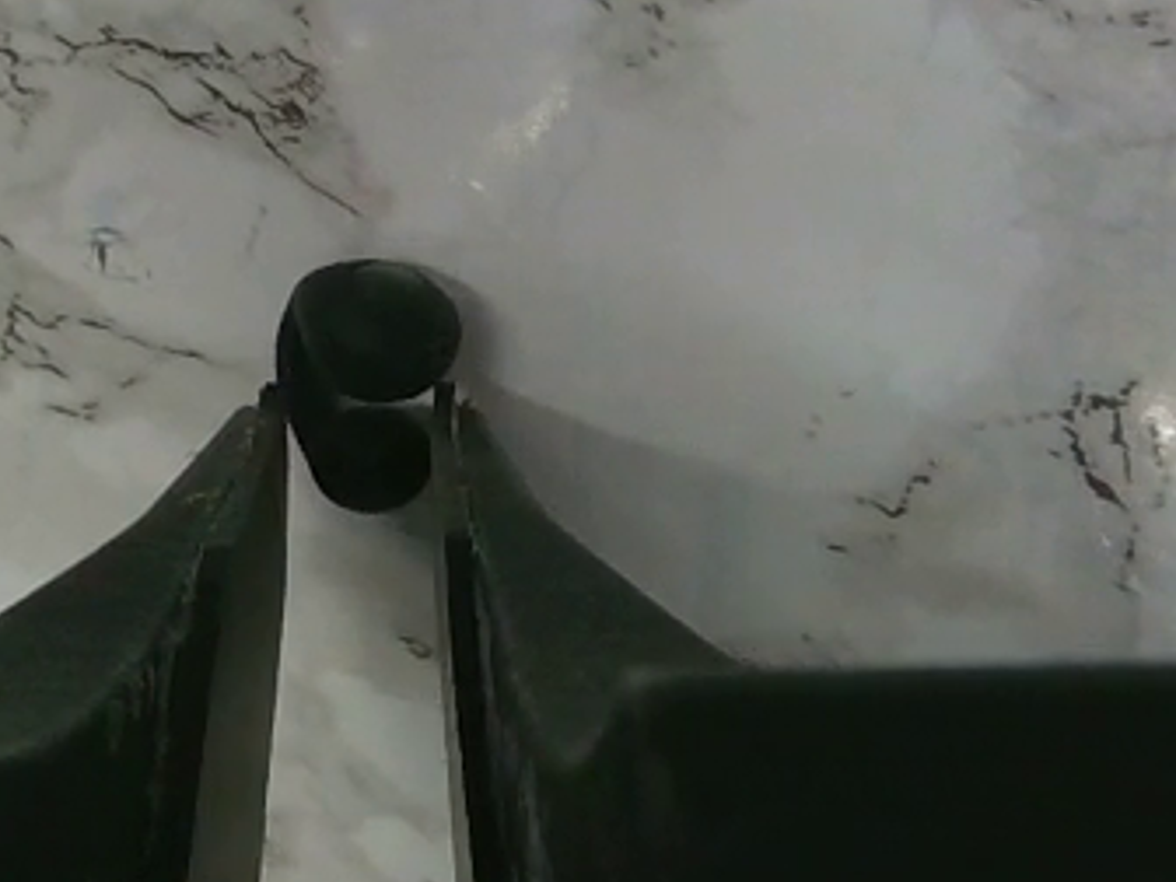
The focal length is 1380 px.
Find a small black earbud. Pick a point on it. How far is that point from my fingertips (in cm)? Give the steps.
Where the fingertips would meet: pixel (359, 445), depth ~ 14.9 cm
Small black earbud: pixel (372, 327), depth ~ 14.5 cm
Forward = object depth - fingertip depth = 14.5 - 14.9 = -0.4 cm
Right of the fingertips ~ 0.2 cm
Down from the fingertips ~ -1.3 cm
Total distance = sqrt(forward**2 + right**2 + down**2) = sqrt((-0.4)**2 + 0.2**2 + (-1.3)**2) = 1.4 cm
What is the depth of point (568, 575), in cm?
9.7
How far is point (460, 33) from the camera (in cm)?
14.1
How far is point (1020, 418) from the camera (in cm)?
13.3
